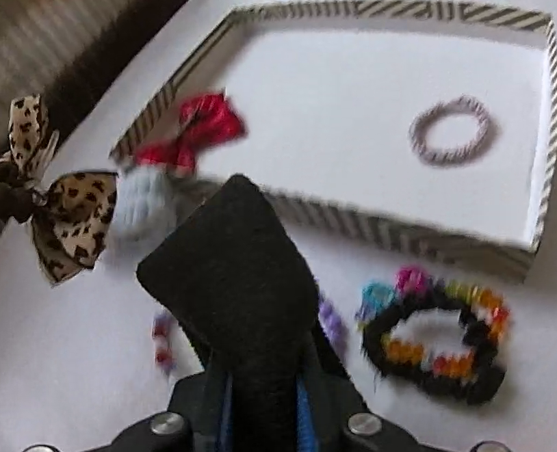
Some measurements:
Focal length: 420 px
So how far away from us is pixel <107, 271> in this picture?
The camera is 316 millimeters from pixel <107, 271>.
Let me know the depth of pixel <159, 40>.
Pixel <159, 40> sits about 524 millimeters away.
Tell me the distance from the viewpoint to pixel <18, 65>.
Approximately 474 millimeters.
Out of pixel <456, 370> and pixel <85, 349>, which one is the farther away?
Pixel <85, 349> is farther.
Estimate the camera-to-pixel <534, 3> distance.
300 millimeters from the camera.
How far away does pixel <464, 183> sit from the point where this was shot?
That's 247 millimeters.
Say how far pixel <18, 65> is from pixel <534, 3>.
Roughly 628 millimeters.
